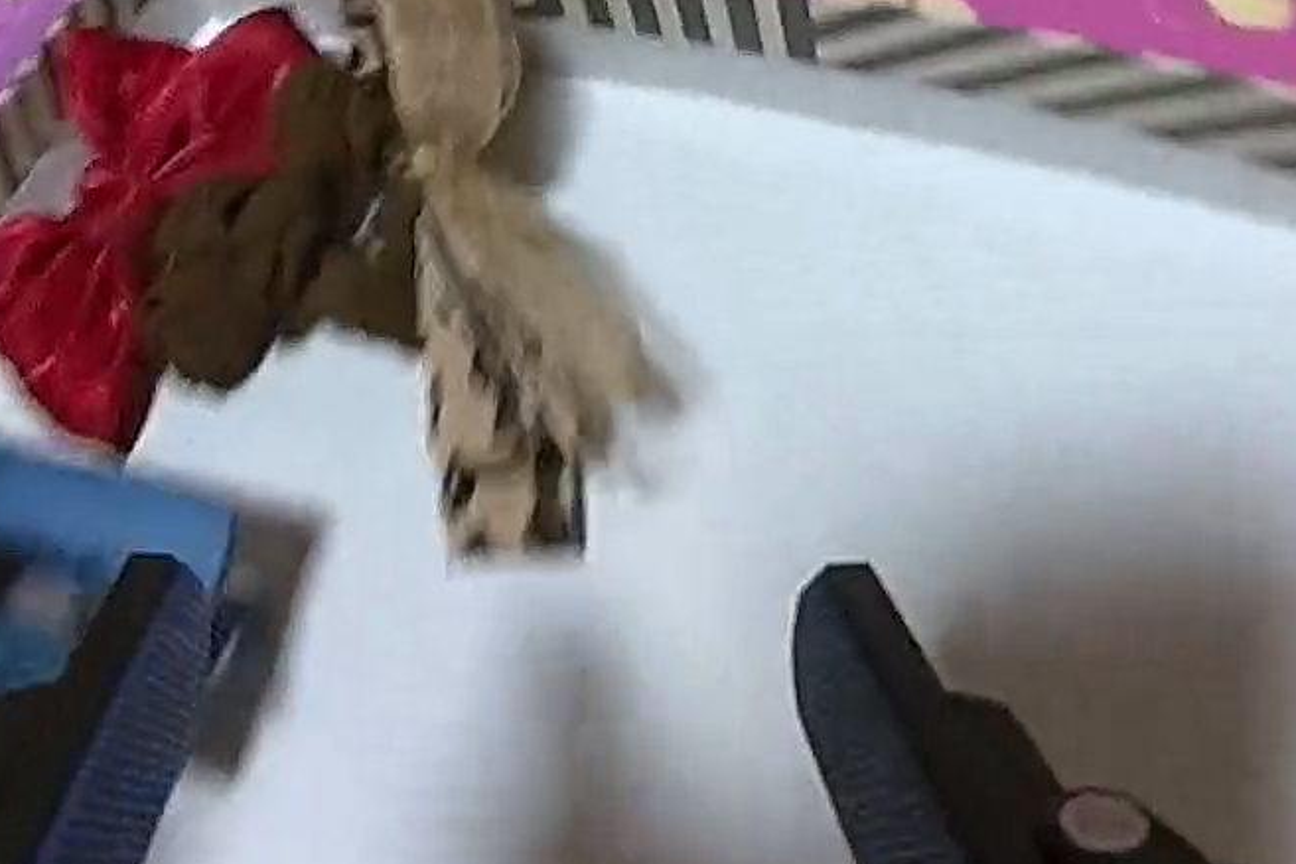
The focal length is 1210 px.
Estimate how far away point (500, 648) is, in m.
0.20
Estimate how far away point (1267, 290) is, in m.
0.18
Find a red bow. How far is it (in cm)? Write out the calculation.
Position in the image: (164, 119)
Opposite edges: (28, 390), (189, 52)
Span in pixels = sqrt((189 - 28)**2 + (390 - 52)**2) = 374 px
True span ~ 8.8 cm
Depth = focal length * true span / span in pixels = 1210 * 8.8 / 374 = 28.5 cm
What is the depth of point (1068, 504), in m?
0.18
